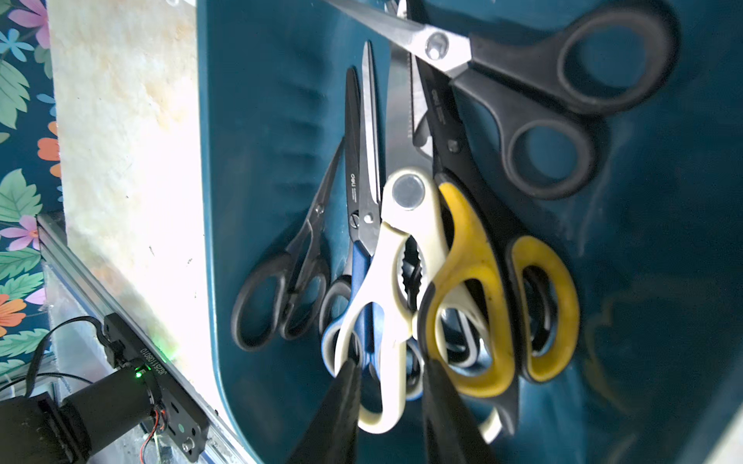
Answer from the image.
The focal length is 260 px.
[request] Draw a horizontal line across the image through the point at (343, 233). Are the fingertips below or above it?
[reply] The fingertips appear below the point at (343, 233) in the image.
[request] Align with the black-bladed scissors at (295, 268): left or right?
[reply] Left, as far as I can tell.
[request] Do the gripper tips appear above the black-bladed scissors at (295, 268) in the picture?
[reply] No.
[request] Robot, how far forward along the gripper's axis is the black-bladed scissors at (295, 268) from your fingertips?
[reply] Something like 2 inches.
